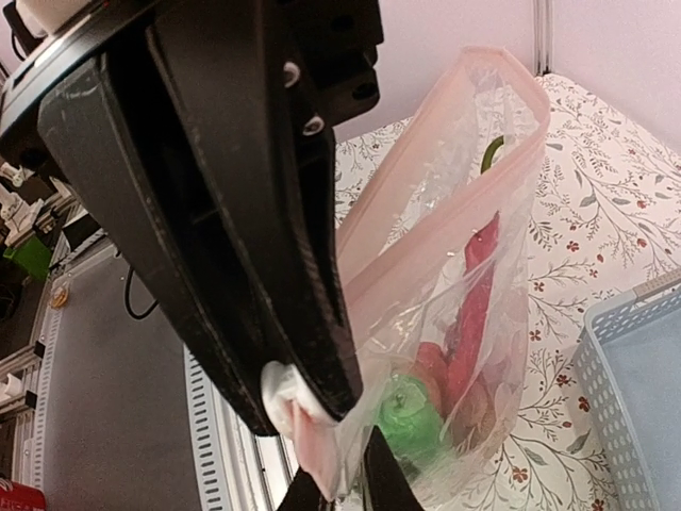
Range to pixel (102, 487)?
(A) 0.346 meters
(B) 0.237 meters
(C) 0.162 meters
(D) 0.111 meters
A
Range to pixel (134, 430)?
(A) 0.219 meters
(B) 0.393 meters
B
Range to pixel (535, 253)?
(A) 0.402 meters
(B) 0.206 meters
A
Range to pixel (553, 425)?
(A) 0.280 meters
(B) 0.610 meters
A
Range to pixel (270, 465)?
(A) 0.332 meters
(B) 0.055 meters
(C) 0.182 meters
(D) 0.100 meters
A
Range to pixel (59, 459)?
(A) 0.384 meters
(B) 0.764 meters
A
